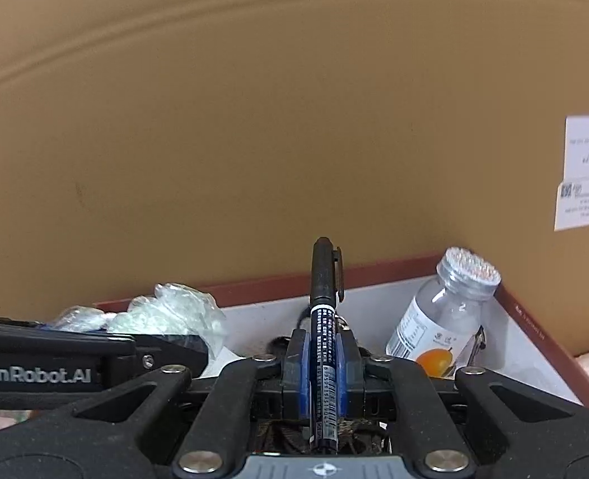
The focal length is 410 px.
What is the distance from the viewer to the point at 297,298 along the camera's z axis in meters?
0.304

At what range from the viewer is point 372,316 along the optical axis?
0.997 feet

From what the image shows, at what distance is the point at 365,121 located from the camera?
259 mm

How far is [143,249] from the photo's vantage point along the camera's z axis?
294 millimetres

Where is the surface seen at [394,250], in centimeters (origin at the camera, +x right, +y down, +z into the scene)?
(7.3, 0.8, 29.7)

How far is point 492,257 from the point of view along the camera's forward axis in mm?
301

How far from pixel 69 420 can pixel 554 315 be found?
38.8cm

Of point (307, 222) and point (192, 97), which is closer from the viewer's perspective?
point (192, 97)

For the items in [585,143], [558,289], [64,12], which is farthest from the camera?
[558,289]

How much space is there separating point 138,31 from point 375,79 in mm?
158

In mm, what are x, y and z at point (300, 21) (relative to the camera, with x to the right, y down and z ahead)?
(3, -134, 232)

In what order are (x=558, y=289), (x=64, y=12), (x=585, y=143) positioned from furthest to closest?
(x=558, y=289) → (x=585, y=143) → (x=64, y=12)

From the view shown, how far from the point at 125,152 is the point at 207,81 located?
0.246 ft

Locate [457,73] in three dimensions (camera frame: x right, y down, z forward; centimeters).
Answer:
(10.7, -11.0, 24.4)

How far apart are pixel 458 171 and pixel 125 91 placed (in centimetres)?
23.4

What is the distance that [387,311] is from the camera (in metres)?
0.303

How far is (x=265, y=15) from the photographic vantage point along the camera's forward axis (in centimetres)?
23.1

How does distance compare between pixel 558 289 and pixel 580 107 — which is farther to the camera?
pixel 558 289

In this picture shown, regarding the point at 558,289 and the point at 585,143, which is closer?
the point at 585,143

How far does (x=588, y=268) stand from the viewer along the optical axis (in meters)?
0.309

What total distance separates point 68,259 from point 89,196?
0.060 metres

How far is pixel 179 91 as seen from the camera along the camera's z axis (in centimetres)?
24.9

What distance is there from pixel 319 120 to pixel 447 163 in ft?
0.305
